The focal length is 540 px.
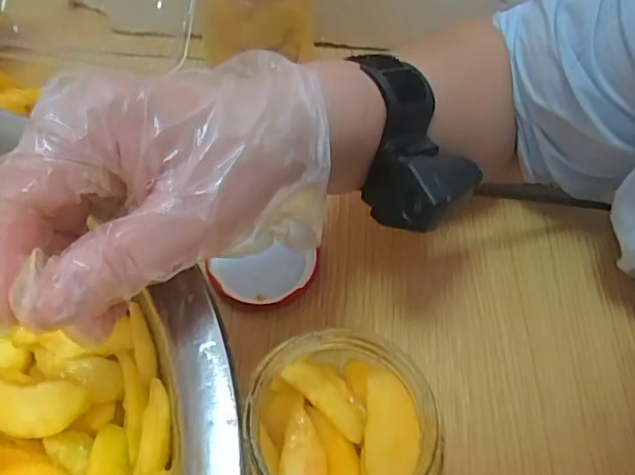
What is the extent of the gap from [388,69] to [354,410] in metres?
0.161

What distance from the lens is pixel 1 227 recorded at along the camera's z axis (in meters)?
0.163

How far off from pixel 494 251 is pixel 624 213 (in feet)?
0.293

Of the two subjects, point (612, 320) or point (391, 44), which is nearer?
point (612, 320)

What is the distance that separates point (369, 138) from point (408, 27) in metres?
0.240

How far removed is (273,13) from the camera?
1.141ft

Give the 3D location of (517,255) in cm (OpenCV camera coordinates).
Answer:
(13.4, 1.2, 36.8)

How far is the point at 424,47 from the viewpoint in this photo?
1.521ft

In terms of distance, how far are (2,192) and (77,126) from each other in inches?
1.17

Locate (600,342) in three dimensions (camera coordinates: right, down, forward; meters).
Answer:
(0.171, 0.063, 0.336)

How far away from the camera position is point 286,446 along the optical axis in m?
0.219

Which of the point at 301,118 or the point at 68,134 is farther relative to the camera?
the point at 301,118

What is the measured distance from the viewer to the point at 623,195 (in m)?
0.292

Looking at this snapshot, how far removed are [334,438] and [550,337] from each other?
179 millimetres

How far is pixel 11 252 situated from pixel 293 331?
18.9 cm

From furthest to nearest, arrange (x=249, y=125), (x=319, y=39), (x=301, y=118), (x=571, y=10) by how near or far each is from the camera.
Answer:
(x=319, y=39), (x=571, y=10), (x=301, y=118), (x=249, y=125)

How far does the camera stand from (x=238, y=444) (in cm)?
18.5

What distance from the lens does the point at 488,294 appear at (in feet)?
1.168

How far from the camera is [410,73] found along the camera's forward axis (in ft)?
0.895

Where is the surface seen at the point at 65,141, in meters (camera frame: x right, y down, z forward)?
(-0.078, -0.030, 0.164)

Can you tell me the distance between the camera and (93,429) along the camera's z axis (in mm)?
239

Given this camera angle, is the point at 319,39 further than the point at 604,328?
Yes

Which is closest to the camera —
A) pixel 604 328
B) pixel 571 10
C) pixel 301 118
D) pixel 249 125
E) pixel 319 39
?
pixel 249 125
